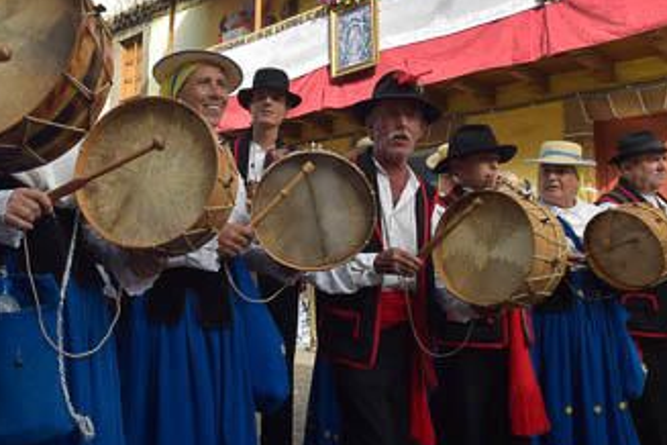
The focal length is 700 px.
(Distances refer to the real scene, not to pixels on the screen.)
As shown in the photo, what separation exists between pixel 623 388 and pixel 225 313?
9.06 feet

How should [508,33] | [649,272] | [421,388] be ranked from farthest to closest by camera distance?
[508,33] > [649,272] > [421,388]

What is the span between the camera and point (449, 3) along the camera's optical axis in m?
9.08

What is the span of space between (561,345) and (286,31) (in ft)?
25.1

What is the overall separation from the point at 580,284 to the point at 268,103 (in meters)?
2.16

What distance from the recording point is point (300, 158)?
2916 mm

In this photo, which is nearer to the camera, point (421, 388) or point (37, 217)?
point (37, 217)

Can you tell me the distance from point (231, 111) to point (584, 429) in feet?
28.5

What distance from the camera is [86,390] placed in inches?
79.4

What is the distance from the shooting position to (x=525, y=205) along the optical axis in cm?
336

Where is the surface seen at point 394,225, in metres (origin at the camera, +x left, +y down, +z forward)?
(-0.25, 0.01, 3.31)

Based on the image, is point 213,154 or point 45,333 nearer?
point 45,333

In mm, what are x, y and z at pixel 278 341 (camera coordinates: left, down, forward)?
(247, 504, 2993)

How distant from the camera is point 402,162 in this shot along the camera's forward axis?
3.40 meters

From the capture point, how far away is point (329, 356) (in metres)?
3.09

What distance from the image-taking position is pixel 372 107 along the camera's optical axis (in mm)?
3468

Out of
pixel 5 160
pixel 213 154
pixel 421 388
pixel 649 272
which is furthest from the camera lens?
pixel 649 272

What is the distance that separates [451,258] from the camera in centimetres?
332

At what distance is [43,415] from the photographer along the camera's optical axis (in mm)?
1798

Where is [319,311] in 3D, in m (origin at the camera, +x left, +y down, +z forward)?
(0.08, 0.39, 3.19)

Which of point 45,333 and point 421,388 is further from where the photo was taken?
point 421,388

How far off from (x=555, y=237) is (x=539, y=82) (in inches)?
246

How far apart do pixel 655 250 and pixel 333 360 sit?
2197 mm
